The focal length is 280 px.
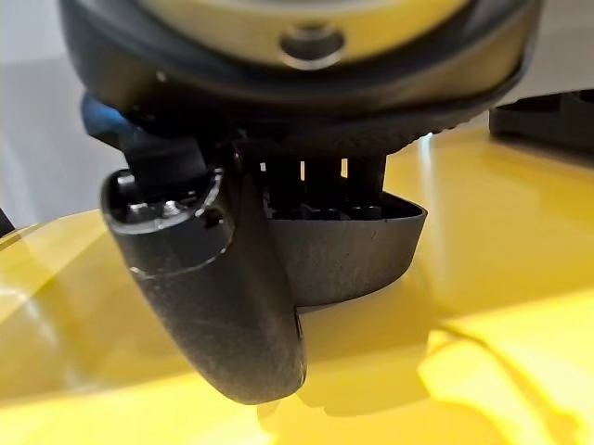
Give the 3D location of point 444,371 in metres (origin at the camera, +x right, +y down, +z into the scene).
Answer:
(0.056, 0.053, 0.107)

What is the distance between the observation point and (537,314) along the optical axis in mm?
118

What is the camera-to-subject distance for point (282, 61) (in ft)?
0.154

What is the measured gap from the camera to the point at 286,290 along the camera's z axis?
3.10 inches

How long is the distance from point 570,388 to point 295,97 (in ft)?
0.414

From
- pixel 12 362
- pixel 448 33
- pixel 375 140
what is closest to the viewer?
pixel 448 33

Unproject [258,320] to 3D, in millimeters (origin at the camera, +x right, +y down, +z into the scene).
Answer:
(-9, 20, 64)

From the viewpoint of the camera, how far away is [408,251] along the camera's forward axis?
5.18 inches

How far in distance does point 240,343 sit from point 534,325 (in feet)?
0.401

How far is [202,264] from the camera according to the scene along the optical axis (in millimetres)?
53

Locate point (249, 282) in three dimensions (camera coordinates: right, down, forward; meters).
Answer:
(-0.010, 0.011, 0.060)

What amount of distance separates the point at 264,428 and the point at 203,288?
0.071 m

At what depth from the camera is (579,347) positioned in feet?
0.337

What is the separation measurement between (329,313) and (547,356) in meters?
0.084

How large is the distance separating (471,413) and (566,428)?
0.026 meters

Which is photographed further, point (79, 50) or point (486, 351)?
point (486, 351)

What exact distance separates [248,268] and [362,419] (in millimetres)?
76

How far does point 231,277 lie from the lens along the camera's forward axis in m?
0.057

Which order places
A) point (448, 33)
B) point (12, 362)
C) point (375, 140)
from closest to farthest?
1. point (448, 33)
2. point (375, 140)
3. point (12, 362)

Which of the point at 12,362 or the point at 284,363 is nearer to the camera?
the point at 284,363

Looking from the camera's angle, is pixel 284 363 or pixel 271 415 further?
pixel 271 415

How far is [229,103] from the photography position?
51 mm

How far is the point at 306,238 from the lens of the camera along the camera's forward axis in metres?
0.101
